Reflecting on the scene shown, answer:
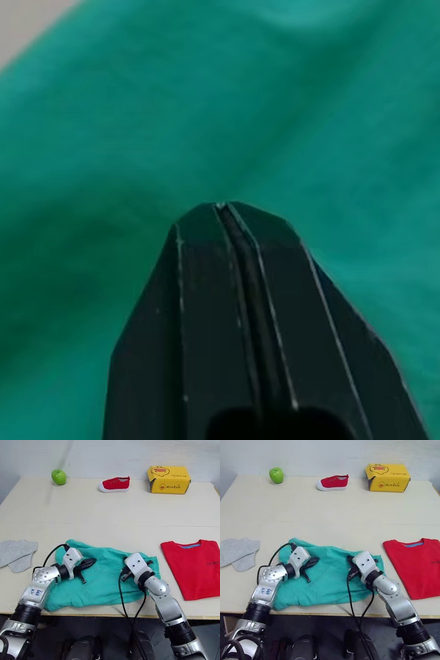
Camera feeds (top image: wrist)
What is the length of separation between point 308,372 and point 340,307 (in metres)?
0.011

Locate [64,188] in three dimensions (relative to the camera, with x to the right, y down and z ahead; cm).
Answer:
(-2.4, -0.5, 8.8)

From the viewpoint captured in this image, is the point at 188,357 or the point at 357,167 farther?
the point at 357,167

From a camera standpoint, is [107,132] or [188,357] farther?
[107,132]

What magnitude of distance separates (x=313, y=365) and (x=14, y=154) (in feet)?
0.173

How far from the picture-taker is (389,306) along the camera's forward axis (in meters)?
0.098

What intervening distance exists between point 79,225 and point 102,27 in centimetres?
3.7

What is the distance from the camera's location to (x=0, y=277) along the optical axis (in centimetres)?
8.4

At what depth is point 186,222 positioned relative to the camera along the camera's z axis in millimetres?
80

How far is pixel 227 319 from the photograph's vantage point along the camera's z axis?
0.212 feet

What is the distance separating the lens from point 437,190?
110mm

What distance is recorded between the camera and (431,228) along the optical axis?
10.6 cm

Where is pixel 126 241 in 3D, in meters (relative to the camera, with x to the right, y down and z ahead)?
(-0.015, 0.003, 0.092)

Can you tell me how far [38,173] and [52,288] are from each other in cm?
1.7

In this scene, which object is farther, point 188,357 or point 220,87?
point 220,87

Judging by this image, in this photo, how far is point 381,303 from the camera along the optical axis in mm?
98

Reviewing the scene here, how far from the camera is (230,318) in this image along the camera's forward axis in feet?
0.213

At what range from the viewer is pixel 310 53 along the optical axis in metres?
0.111

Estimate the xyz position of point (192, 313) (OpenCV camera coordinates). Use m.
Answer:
(-0.003, 0.010, 0.065)

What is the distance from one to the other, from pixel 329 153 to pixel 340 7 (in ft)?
0.102
